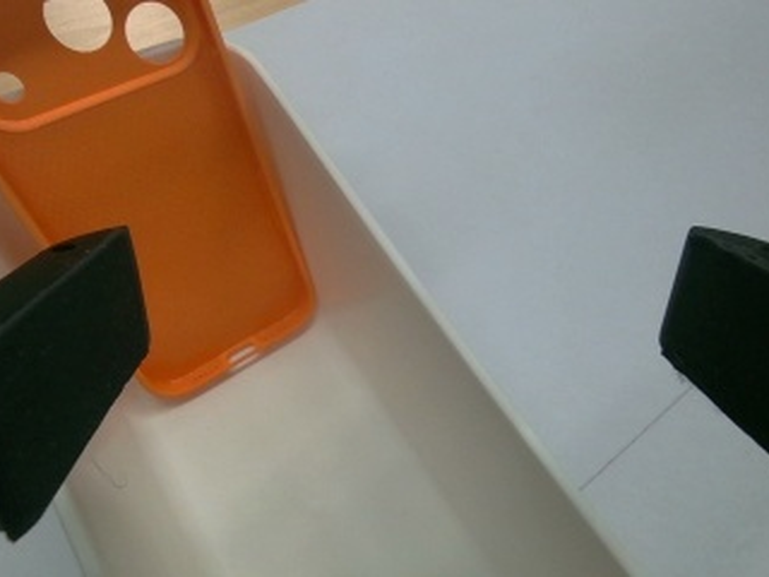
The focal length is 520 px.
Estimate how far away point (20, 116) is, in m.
0.144
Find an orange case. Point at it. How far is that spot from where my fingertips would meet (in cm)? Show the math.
Where the fingertips would meet: pixel (393, 266), depth ≈ 10.8 cm
Orange case: pixel (123, 145), depth ≈ 15.9 cm
Ahead = object depth - fingertip depth = 15.9 - 10.8 = 5.1 cm
Right of the fingertips ≈ -8.0 cm
Down from the fingertips ≈ -3.9 cm
Distance = sqrt(ahead^2 + right^2 + down^2) = sqrt(5.1^2 + (-8.0)^2 + (-3.9)^2) = 10.3 cm
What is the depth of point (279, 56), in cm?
29.1
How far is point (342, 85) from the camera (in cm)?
28.7
